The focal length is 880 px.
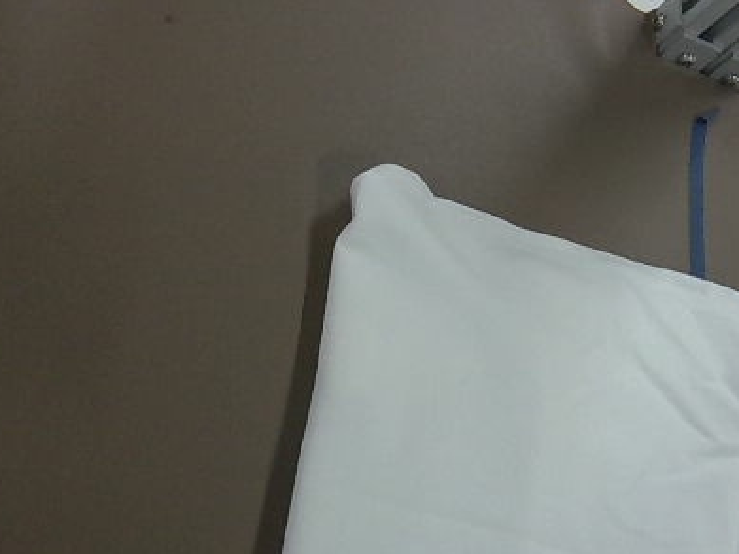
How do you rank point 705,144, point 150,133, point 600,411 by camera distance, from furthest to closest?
1. point 705,144
2. point 600,411
3. point 150,133

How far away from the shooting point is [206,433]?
1.055ft

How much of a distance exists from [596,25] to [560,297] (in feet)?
0.552

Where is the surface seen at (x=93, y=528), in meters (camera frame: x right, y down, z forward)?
(-0.090, 0.083, 0.298)

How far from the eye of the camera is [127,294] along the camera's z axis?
32.9cm

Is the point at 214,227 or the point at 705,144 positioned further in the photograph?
the point at 705,144

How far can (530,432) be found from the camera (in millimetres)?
369

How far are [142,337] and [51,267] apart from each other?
39 millimetres

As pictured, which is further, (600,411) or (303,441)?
(600,411)

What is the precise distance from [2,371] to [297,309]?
106 mm

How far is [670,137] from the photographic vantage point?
465 mm

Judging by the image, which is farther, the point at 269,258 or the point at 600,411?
the point at 600,411

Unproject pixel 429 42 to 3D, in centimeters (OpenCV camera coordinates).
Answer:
(2.9, -11.3, 42.4)

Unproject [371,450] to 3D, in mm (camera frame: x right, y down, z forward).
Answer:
(1, 67, 340)

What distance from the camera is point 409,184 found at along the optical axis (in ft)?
1.241

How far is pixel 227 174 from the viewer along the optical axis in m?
0.360

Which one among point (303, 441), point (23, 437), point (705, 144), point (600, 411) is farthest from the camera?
point (705, 144)

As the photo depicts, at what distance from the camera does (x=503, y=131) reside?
42.2 centimetres

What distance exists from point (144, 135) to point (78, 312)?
0.252ft

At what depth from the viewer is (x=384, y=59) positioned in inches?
16.15

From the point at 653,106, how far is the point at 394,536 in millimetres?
275

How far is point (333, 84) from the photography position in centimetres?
39.5

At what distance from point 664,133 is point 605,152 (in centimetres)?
4.5
